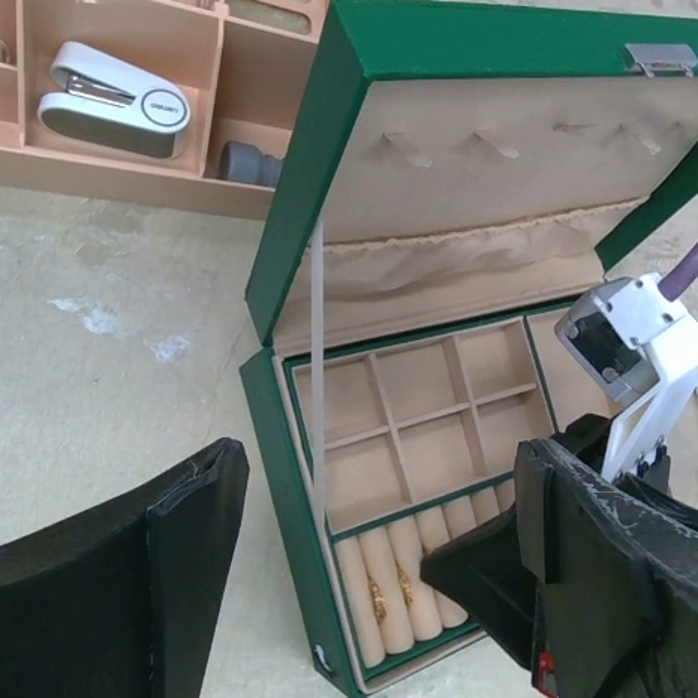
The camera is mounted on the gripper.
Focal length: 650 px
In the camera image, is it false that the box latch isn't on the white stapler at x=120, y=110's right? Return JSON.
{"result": "yes"}
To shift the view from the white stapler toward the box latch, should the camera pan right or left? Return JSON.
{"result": "right"}
